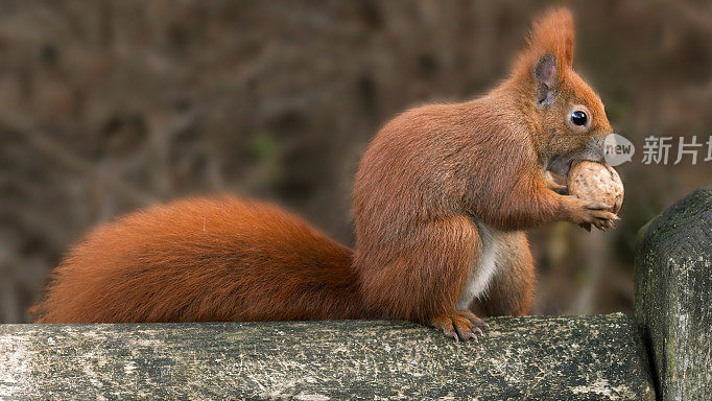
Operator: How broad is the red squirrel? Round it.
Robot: Width-wise, the red squirrel comes in at 10 centimetres.
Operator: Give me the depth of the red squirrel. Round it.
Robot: In this image, the depth of the red squirrel is roughly 78 centimetres.
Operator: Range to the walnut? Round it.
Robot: The walnut sits 79 centimetres from the camera.
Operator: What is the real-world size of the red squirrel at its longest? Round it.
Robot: From one end to the other, the red squirrel is roughly 35 centimetres.
